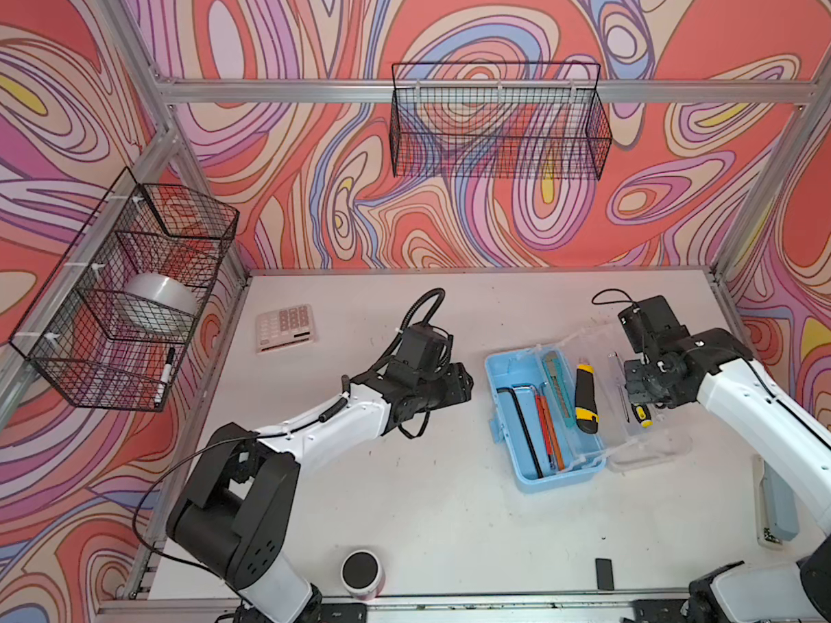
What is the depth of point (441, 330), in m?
0.82
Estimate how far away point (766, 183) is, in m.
1.07
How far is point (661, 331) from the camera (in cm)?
64.3
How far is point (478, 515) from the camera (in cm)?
86.2
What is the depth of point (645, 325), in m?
0.66
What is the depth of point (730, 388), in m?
0.53
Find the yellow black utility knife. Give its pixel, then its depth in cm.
(587, 420), 88.1 cm
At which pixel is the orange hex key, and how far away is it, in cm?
(556, 446), 93.4 cm
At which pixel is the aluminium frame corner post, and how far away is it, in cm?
(771, 194), 108.9 cm
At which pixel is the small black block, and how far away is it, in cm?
(605, 576), 79.5 cm
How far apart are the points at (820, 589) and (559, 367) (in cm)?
54.4
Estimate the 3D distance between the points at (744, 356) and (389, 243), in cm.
85.2
